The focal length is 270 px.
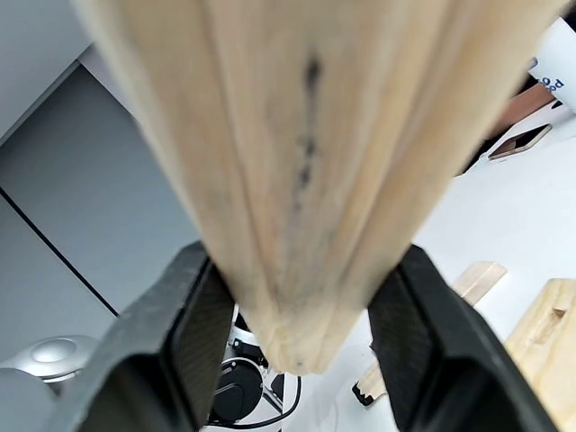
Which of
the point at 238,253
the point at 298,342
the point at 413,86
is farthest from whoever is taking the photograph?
the point at 298,342

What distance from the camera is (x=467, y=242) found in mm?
461

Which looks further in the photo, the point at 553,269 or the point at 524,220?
the point at 524,220

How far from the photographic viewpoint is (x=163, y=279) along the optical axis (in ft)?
0.207

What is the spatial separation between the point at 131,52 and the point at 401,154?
0.046m

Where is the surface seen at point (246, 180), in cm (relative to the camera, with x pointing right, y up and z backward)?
(-0.9, 1.0, -5.3)

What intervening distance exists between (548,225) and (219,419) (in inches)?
18.55

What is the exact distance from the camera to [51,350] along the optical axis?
0.273 meters

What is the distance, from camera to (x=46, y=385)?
235mm

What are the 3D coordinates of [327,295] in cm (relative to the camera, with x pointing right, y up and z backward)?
(1.0, -1.8, -7.5)

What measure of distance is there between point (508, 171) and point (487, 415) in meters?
0.676

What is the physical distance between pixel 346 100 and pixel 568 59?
70.2 centimetres

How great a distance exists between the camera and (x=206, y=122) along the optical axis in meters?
0.046

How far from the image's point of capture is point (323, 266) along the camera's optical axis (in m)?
0.065

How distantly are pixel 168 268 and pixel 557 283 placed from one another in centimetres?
31.7

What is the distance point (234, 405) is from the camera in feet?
1.075

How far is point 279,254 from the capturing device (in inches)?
2.45

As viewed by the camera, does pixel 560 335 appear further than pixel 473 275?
No

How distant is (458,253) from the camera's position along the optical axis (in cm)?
45.7

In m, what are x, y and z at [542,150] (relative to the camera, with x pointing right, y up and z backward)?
(0.478, 0.152, -0.516)

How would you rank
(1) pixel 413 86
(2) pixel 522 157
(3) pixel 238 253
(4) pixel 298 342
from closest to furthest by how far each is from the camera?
1. (1) pixel 413 86
2. (3) pixel 238 253
3. (4) pixel 298 342
4. (2) pixel 522 157

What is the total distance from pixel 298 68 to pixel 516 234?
0.463 meters

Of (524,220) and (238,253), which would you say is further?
(524,220)
